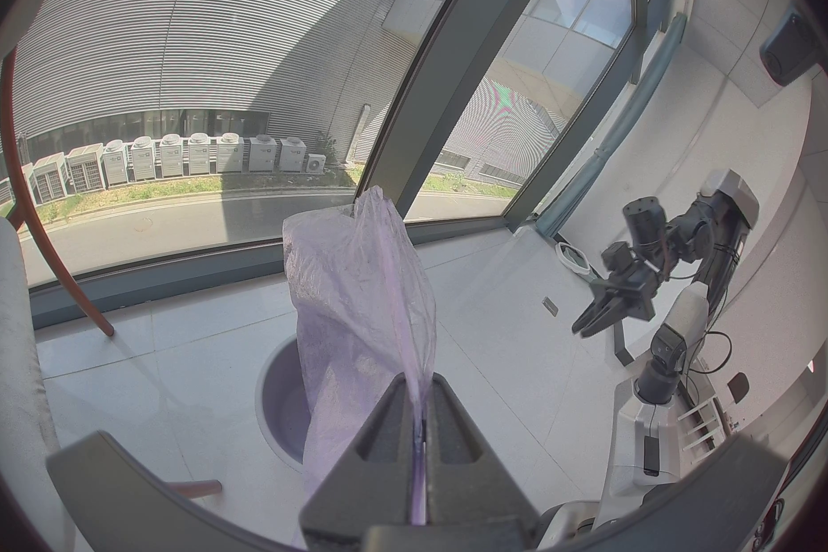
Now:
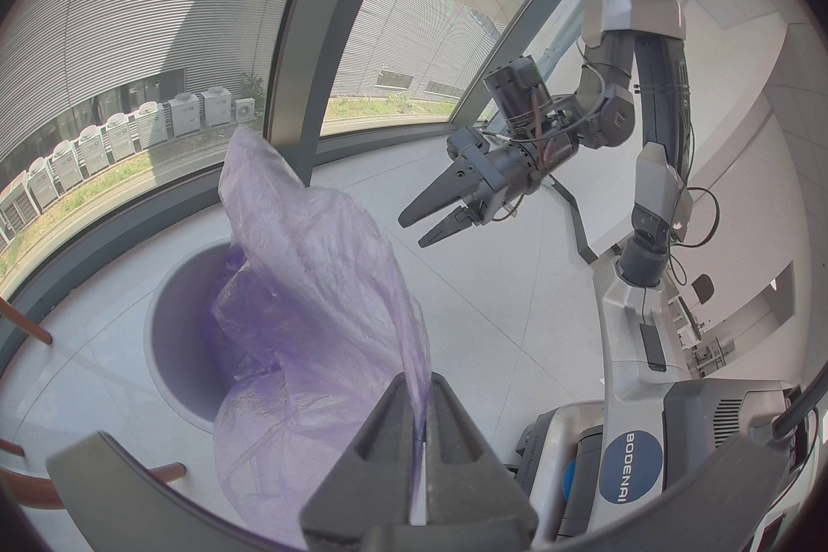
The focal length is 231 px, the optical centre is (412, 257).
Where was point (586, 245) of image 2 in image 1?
[623, 347]
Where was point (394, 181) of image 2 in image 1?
[449, 273]
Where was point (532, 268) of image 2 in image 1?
[566, 369]
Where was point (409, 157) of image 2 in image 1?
[464, 250]
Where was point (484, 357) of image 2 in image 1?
[506, 450]
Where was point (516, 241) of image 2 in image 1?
[553, 341]
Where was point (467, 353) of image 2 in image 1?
[492, 444]
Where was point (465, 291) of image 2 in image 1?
[500, 386]
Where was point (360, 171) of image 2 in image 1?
[421, 260]
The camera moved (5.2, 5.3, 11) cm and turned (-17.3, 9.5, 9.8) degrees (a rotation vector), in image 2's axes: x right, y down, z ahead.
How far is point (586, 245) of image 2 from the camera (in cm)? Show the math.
Same point in image 1: (623, 347)
Lens distortion: too large to triangulate
Estimated depth ≈ 146.8 cm
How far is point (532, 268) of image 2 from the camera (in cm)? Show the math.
Same point in image 1: (566, 369)
Lens distortion: too large to triangulate
Estimated depth ≈ 101.1 cm
